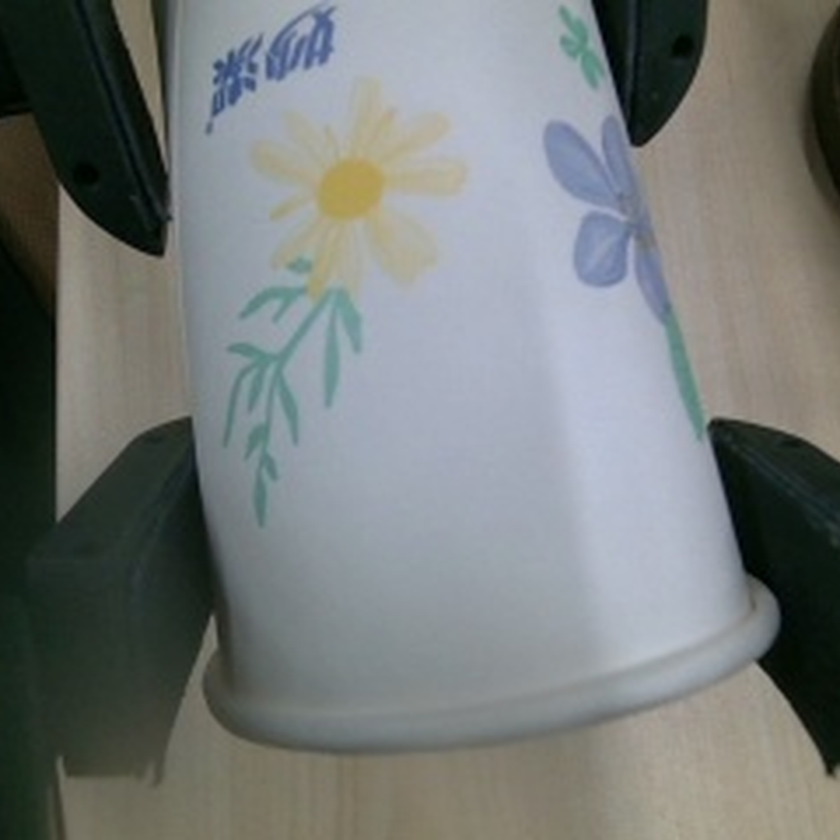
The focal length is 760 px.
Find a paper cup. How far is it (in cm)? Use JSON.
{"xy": [484, 586], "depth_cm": 5.4}
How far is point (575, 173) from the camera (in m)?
0.063
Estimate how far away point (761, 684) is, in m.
0.151
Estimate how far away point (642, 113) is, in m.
0.095
